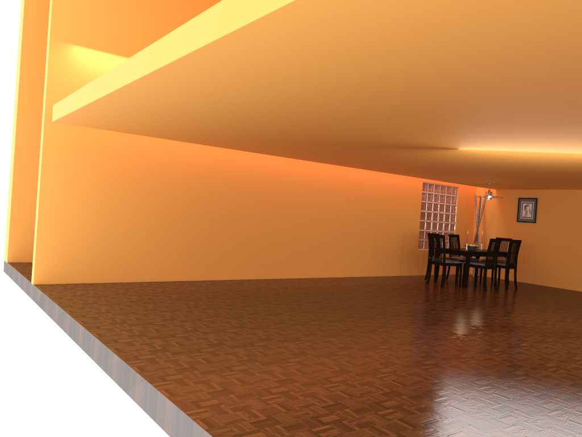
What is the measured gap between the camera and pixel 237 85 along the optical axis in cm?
308

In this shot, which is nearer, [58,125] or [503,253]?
[58,125]

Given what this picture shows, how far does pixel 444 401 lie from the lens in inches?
108

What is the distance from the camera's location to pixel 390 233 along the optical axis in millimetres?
8743

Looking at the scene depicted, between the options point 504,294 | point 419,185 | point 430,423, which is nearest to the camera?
point 430,423

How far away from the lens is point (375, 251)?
8.56 metres

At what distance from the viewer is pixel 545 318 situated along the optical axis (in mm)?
5563

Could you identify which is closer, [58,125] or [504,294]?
[58,125]

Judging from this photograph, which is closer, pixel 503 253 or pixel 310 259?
pixel 310 259

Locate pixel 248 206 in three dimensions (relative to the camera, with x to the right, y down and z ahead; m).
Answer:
(-0.59, -0.17, 7.02)

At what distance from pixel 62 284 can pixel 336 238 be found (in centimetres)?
407

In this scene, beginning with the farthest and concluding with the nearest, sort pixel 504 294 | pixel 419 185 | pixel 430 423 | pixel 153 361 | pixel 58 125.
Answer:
1. pixel 419 185
2. pixel 504 294
3. pixel 58 125
4. pixel 153 361
5. pixel 430 423

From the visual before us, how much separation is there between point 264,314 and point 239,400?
2187 mm

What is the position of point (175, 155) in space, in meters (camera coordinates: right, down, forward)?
(-1.46, -0.79, 6.34)

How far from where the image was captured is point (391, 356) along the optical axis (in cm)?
357

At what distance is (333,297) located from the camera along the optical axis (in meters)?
6.02

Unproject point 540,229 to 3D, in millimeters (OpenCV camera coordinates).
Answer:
(4505, 200, 9091)

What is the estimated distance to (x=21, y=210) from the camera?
7.14m

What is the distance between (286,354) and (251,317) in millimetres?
1160

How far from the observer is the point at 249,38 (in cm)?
223

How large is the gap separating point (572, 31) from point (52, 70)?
5176mm

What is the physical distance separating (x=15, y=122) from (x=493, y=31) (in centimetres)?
705

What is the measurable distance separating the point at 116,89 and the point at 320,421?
8.22 feet
